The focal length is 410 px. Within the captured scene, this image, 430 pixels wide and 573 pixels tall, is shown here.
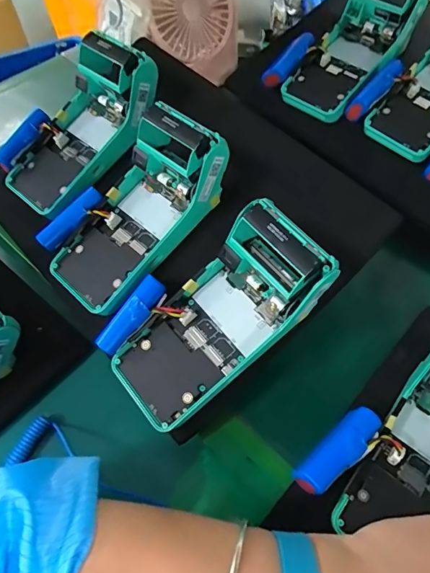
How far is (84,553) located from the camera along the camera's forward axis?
19.4cm

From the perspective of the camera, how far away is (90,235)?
354mm

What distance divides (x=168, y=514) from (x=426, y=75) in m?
0.477

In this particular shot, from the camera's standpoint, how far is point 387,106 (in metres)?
0.426

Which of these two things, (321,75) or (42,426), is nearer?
(42,426)

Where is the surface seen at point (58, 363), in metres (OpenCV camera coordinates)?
(-0.140, 0.069, 0.365)

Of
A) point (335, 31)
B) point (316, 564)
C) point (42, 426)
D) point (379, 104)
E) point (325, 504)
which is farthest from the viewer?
point (335, 31)

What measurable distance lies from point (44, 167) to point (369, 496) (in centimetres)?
38.8

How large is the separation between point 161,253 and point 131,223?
0.138 ft

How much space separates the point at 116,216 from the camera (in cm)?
35.1

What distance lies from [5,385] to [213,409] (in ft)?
0.596

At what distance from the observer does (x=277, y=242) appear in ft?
0.870

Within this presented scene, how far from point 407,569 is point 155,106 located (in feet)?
1.148

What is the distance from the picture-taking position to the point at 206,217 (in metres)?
0.351

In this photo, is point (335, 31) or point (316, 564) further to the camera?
point (335, 31)

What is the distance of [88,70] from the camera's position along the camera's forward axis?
375mm

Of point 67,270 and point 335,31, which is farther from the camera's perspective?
point 335,31

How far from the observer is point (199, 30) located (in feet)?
1.670

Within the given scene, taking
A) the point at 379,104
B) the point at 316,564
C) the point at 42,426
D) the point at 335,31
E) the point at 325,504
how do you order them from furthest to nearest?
the point at 335,31 → the point at 379,104 → the point at 42,426 → the point at 325,504 → the point at 316,564

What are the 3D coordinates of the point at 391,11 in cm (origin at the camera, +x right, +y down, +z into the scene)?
(18.7, -29.1, 43.3)

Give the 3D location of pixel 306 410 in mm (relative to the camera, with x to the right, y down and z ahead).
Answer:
(78, 106, 347)

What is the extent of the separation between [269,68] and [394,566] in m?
0.471

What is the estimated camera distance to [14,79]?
51.4 cm
